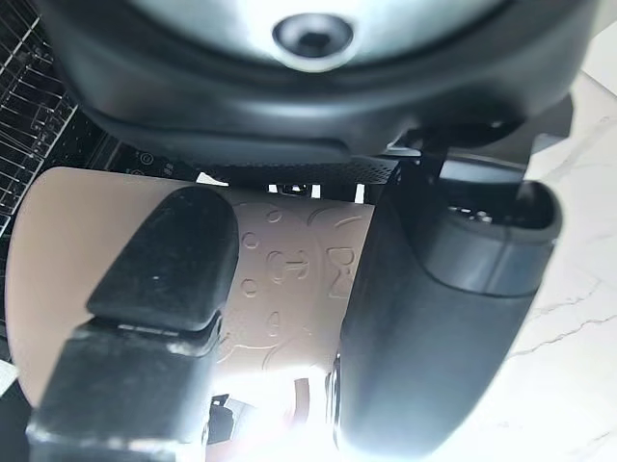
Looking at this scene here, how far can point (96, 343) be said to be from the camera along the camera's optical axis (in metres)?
0.069

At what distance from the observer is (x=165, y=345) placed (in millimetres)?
69

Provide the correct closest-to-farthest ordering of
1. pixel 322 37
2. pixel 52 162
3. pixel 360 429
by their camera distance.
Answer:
pixel 322 37 → pixel 360 429 → pixel 52 162

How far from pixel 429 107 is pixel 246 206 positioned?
0.201ft

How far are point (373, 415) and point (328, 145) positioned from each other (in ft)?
0.256

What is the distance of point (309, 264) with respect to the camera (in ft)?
0.313

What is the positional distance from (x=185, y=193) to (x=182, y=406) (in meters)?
0.058

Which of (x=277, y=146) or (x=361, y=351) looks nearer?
(x=277, y=146)

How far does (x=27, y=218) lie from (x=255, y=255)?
0.232 ft

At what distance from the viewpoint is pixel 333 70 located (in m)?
0.052

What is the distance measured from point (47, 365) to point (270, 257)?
70 millimetres

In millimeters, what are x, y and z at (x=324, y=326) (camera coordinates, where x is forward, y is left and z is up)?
(97, 0, -28)

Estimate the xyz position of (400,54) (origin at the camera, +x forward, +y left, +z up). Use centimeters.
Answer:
(5.0, -1.3, 3.2)

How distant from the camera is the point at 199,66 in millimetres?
49

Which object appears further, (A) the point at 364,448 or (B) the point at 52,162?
(B) the point at 52,162

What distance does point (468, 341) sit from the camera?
2.83 inches

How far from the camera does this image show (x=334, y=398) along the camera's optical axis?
9.9 centimetres

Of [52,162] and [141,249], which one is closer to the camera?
[141,249]

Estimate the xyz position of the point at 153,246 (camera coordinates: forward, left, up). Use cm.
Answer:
(7.8, 4.6, -0.1)

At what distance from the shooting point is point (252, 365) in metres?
0.094

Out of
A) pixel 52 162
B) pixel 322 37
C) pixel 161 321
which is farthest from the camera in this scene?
pixel 52 162

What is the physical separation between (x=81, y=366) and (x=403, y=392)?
8.1cm

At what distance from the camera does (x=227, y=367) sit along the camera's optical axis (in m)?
0.092
